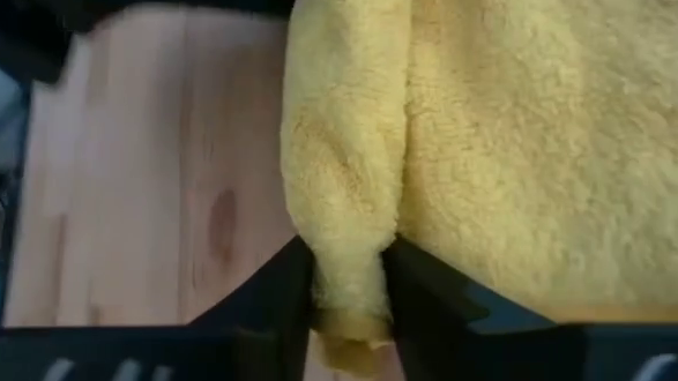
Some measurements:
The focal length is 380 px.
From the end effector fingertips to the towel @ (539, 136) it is 57 mm.
